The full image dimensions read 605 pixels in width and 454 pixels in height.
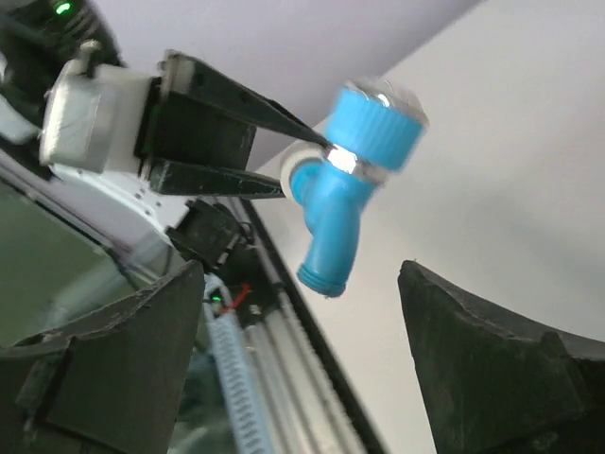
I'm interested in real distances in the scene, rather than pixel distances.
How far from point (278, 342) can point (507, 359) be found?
0.445 meters

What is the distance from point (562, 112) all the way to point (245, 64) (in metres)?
0.544

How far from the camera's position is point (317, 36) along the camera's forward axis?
744 mm

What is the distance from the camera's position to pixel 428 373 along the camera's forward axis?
115 mm

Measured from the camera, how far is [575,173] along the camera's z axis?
0.431 m

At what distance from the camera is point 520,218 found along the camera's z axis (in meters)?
0.431

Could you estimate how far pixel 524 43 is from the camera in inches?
24.33

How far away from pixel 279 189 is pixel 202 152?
5.8 centimetres

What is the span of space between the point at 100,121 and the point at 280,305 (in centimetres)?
39.0

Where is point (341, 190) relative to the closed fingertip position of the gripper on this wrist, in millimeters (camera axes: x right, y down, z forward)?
(17, -32, 5)

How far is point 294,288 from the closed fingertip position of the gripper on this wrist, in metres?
0.396

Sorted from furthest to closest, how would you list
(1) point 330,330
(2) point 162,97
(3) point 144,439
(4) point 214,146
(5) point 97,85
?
(1) point 330,330 > (4) point 214,146 > (2) point 162,97 > (5) point 97,85 > (3) point 144,439

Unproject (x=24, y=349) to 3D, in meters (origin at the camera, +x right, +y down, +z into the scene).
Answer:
(-0.051, 0.022, 0.066)

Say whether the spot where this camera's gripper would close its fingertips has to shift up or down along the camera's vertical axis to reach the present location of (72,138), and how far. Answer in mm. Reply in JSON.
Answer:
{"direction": "up", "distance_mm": 58}

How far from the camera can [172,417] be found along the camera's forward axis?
113mm

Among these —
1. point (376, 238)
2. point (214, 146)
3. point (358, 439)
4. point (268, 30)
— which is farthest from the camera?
point (268, 30)

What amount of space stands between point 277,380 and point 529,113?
504 mm

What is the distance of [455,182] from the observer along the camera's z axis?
1.675ft

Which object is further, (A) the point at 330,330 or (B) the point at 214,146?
(A) the point at 330,330

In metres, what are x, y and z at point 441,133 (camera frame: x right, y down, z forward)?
(0.215, -0.146, 0.581)

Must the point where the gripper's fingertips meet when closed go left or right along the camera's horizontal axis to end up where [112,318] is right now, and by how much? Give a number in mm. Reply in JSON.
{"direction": "left", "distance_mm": 45}

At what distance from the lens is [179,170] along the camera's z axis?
224 mm

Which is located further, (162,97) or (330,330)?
(330,330)

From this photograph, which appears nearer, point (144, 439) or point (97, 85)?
point (144, 439)

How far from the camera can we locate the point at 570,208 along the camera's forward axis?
1.341 feet

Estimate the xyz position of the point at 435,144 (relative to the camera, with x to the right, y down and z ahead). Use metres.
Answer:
(0.202, -0.128, 0.573)

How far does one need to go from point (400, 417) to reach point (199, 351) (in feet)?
1.027
